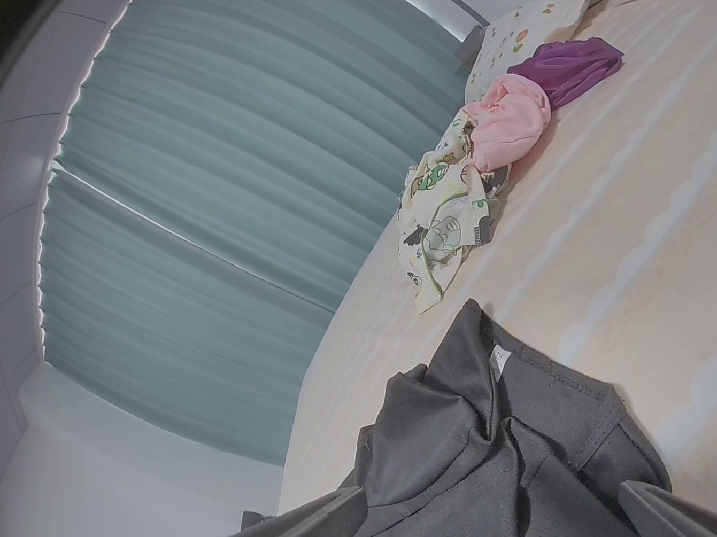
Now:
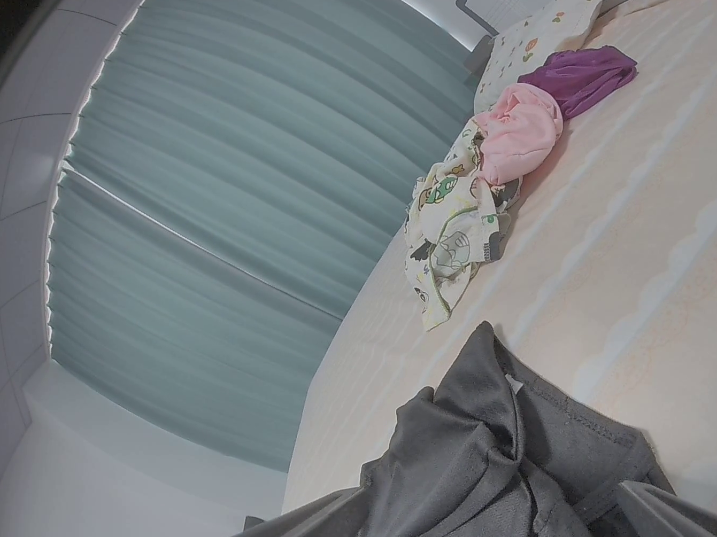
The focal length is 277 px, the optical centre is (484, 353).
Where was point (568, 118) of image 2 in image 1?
[555, 108]
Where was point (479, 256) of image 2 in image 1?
[470, 240]
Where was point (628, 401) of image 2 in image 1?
[607, 361]
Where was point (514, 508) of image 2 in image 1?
[502, 467]
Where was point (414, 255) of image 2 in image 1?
[406, 240]
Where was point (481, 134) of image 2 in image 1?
[471, 124]
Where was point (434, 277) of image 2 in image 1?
[426, 261]
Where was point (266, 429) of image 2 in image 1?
[261, 423]
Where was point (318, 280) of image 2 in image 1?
[310, 272]
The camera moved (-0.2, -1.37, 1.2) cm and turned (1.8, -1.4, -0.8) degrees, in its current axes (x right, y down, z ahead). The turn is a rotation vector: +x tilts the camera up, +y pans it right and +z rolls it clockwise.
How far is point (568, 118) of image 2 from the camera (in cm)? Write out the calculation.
In image 1: (555, 108)
Lens distortion: too large to triangulate
Depth: about 31.1 cm
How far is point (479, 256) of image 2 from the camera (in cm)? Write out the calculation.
In image 1: (470, 240)
Lens distortion: small
Without the rotation = (470, 240) rotated by (-1.8, 1.4, 0.8) degrees = (478, 250)
Disparity in y = 250 - 256 = -6 px, too small to triangulate
Depth: about 28.2 cm
